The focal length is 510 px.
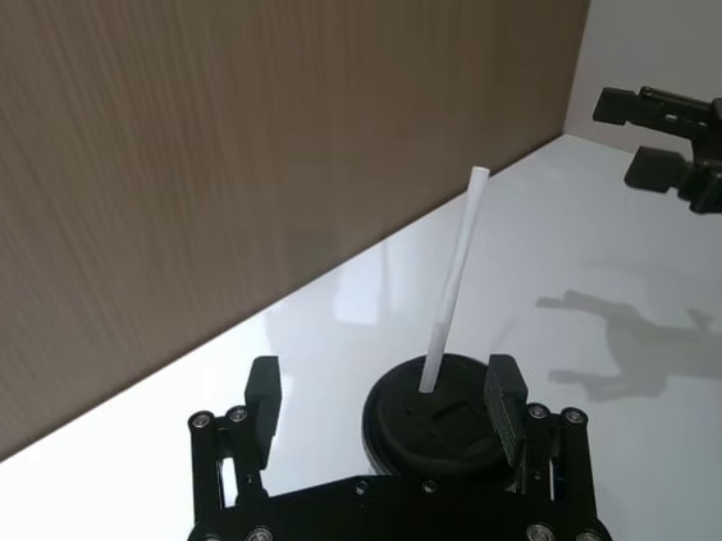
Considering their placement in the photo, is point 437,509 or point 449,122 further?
point 449,122

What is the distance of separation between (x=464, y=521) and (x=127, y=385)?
1.202 feet

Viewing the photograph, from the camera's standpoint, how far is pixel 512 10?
21.26 inches

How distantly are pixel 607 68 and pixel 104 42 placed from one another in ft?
2.032

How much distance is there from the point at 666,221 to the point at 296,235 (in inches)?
16.47

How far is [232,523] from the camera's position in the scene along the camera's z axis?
0.411 ft

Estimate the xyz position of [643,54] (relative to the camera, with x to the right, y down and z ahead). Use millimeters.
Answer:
(353, -271, 619)

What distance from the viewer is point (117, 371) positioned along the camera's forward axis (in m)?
0.402

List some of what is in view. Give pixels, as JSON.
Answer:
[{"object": "straw", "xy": [452, 278]}]

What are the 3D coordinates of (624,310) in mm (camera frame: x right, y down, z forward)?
(240, 36, 454)

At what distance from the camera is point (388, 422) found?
25.2cm

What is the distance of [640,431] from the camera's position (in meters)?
0.357

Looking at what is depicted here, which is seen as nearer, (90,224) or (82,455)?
(90,224)

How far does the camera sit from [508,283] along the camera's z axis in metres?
0.492

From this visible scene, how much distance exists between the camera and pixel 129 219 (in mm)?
350

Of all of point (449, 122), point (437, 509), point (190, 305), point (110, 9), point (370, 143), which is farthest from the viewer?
point (449, 122)

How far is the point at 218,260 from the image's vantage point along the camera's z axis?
0.423 meters

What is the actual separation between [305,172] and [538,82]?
38.6 centimetres
